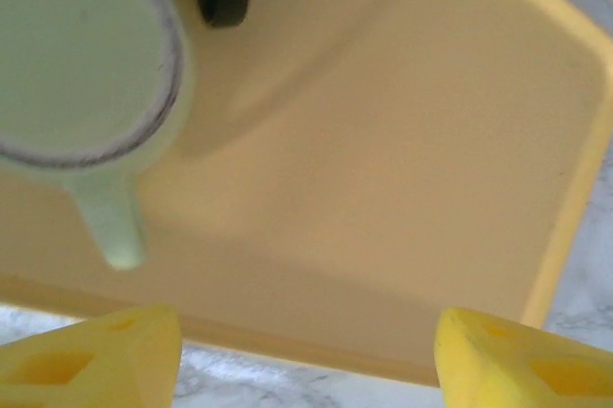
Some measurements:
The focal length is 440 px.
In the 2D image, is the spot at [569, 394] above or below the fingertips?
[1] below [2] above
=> [1]
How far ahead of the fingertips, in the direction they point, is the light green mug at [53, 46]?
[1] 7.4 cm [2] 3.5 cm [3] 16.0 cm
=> [2]
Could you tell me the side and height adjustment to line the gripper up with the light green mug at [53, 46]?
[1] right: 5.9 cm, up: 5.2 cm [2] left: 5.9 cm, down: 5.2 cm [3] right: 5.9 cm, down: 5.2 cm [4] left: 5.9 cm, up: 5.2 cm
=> [4]
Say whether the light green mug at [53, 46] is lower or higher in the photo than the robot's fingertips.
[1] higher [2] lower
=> [1]
